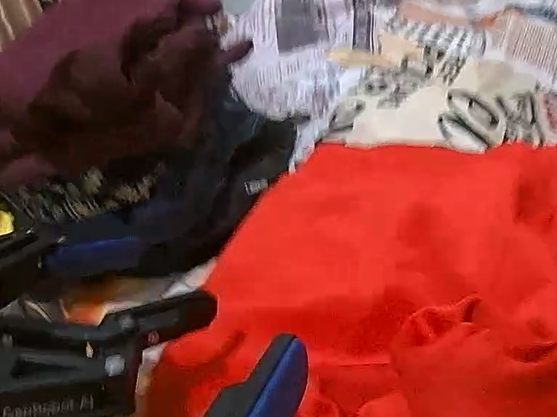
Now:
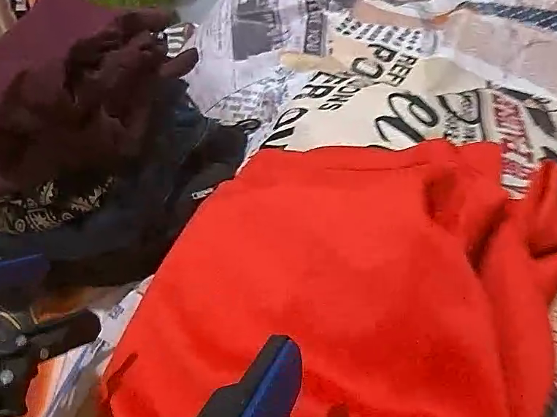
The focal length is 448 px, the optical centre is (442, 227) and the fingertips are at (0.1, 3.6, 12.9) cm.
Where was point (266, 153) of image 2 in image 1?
[327, 147]
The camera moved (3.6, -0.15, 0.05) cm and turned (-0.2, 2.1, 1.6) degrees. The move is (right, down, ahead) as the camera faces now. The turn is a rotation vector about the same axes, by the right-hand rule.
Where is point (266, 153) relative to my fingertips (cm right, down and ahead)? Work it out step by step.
Match in image 1: (327, 147)
Lens distortion: too large to triangulate
Estimated depth: about 30.1 cm
Right of the camera: about -12.6 cm
Down from the camera: about -5.3 cm
From the fingertips = (right, down, depth) - fingertips = (-12.6, -5.3, 30.1) - (0.1, 3.6, 12.9) = (-12.7, -8.9, 17.2) cm
Would the fingertips close on that exact spot? no
